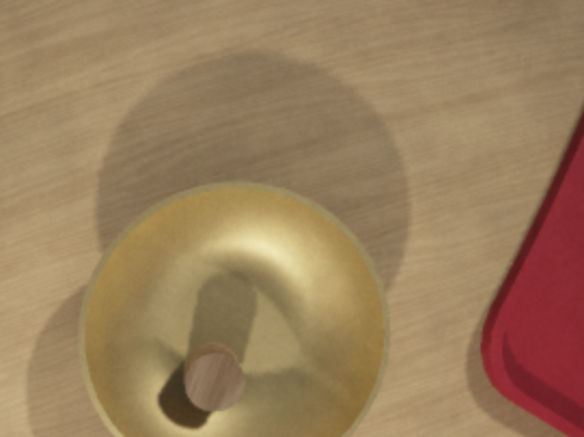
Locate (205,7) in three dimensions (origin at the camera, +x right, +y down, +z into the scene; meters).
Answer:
(-0.038, -0.102, 0.295)

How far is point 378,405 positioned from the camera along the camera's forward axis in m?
0.313

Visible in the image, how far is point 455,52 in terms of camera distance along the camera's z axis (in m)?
0.318

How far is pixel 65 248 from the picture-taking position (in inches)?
11.20

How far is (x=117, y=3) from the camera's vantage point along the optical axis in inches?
11.32

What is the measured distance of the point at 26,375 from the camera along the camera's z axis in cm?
28.1

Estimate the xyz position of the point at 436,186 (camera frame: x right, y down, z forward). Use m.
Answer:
(0.072, -0.017, 0.317)

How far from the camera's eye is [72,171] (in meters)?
0.285

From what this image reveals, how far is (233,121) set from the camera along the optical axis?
298 millimetres

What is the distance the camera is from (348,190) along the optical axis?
30.8cm
